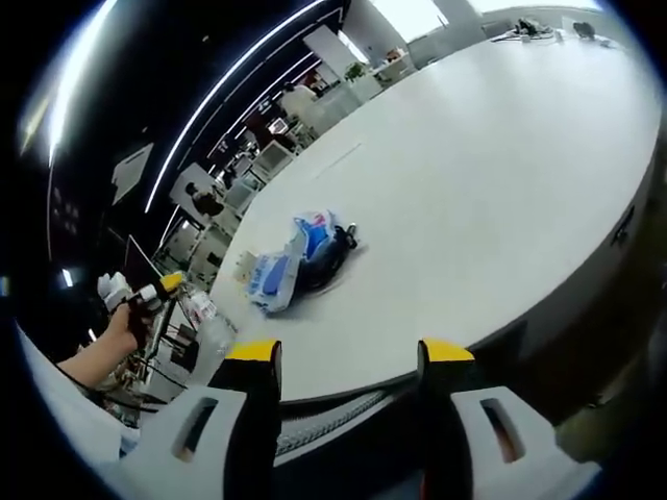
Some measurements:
Operator: camera to the surface at (223, 95) distance pls
Measure in metres. Leave out the unit.
Robot: 3.894
Operator: How far does the surface at (287, 73) lie from the point of view of this shot in metres? Leave out the unit.
Robot: 4.522
Operator: Where along the depth axis is the surface at (257, 310), counting from the camera in metres? Leave out the unit.
Robot: 0.385
